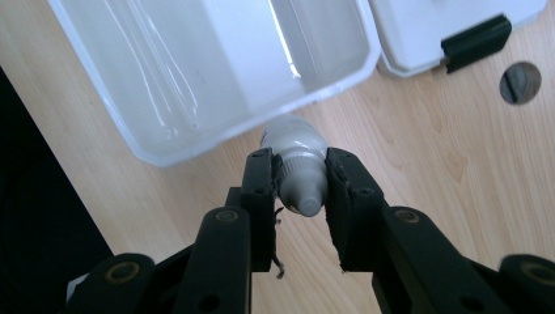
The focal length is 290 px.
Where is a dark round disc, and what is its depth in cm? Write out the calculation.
Pixel: (520, 83)
Edge pixels: (503, 99), (536, 67)
Size in the image = √((536 - 503)² + (99 - 67)²) = 46 px
Real size ≈ 4.9 cm
Depth = focal length × real size / size in the image = 290 × 4.9 / 46 = 30.9 cm
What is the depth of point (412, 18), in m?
0.27
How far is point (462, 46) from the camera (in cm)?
27.6
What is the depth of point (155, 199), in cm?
32.0
